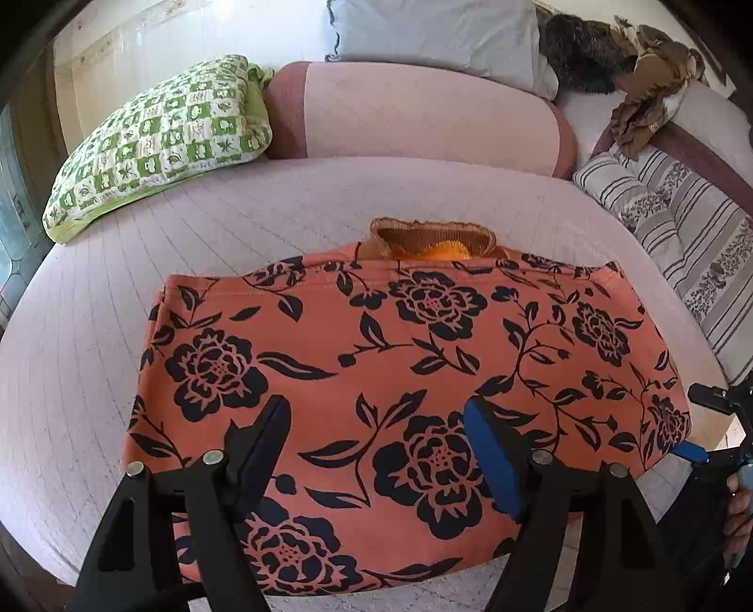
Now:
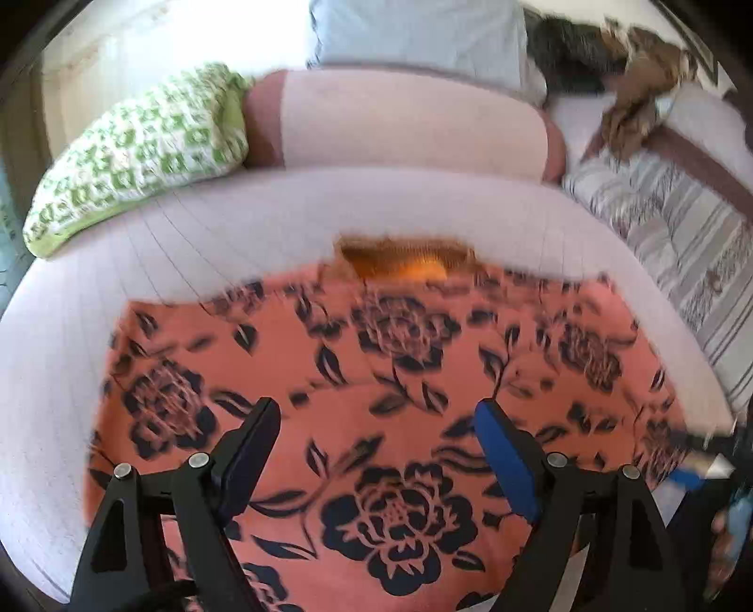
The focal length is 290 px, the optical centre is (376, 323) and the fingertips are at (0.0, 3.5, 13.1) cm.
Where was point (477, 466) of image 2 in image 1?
[510, 418]
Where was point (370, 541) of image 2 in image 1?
[418, 486]
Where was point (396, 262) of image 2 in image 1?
[425, 243]
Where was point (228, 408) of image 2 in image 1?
[277, 368]
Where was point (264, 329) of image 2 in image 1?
[307, 299]
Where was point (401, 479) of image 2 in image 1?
[445, 426]
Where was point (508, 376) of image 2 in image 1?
[530, 344]
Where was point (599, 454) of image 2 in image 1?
[611, 417]
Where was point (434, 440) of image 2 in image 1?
[470, 396]
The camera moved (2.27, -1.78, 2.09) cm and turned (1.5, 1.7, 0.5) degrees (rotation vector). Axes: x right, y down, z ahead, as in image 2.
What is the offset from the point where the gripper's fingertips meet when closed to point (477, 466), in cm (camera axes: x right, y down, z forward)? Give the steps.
Match in image 1: (510, 418)
Lens distortion: too large to triangulate
Depth by eye ≈ 14.8 cm
Right of the camera ≈ 6.0 cm
Down from the camera ≈ 8.4 cm
Offset = (right, down, depth) − fingertips = (6.0, 8.4, 14.8) − (0.0, 3.5, 13.1) = (6.0, 4.9, 1.7) cm
Would closing now pinch that exact spot? no
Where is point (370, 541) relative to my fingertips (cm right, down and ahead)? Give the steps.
Match in image 1: (418, 486)
Lens distortion: too large to triangulate
Depth by eye ≈ 11.0 cm
Right of the camera ≈ -0.3 cm
Down from the camera ≈ 10.4 cm
Offset = (right, down, depth) − fingertips = (-0.3, 10.4, 11.0) − (0.0, 3.5, 13.1) = (-0.3, 6.9, -2.1) cm
Would closing now pinch that exact spot? no
